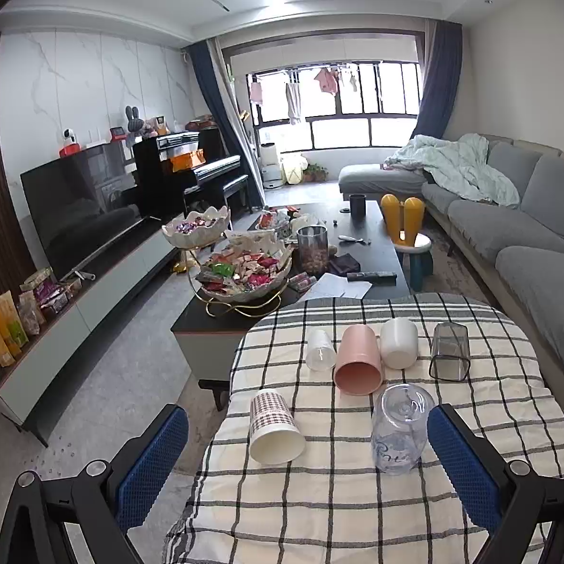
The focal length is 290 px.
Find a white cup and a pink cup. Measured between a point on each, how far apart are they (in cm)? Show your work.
White cup: at (399, 344), depth: about 45.0 cm
Pink cup: at (357, 360), depth: about 41.0 cm
Difference in the image plane: about 7.8 cm
Depth difference = 45.0 - 41.0 = 4.0 cm
Total distance = sqrt(difference in the image plane^2 + depth difference^2) = sqrt(7.8^2 + 4.0^2) = 8.8 cm
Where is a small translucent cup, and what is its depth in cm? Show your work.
Pixel: (321, 351)
Opposite edges: (319, 371), (322, 328)
Apparent size = sqrt((322 - 319)^2 + (371 - 328)^2) = 43 px
Physical size: about 7.6 cm
Distance = focal length * physical size / apparent size = 290 * 7.6 / 43 = 51.3 cm
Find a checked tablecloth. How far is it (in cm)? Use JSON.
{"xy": [335, 525], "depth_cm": 28.9}
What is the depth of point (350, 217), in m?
1.423
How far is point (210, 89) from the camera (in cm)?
240.5
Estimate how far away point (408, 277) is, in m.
1.606
